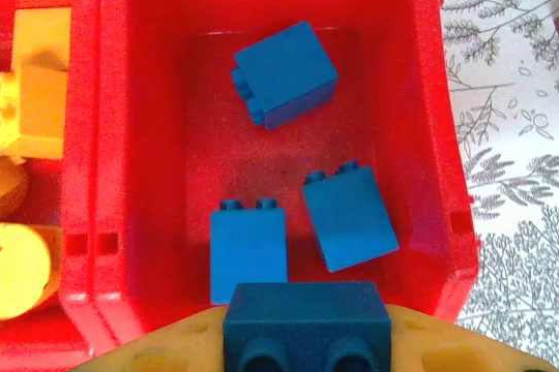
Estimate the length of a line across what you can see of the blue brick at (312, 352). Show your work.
Real size ~ 3.0 cm
Edges: (224, 352), (390, 352)
Size in pixels = 390 - 224 = 166 px
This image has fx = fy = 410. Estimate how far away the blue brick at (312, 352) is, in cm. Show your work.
Depth = focal length * real size / size in pixels = 410 * 3.0 / 166 = 7.4 cm
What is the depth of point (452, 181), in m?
0.132
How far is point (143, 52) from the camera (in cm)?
15.1
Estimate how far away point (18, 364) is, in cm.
15.4
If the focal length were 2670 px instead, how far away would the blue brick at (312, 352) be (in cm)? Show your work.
Depth = focal length * real size / size in pixels = 2670 * 3.0 / 166 = 48.3 cm
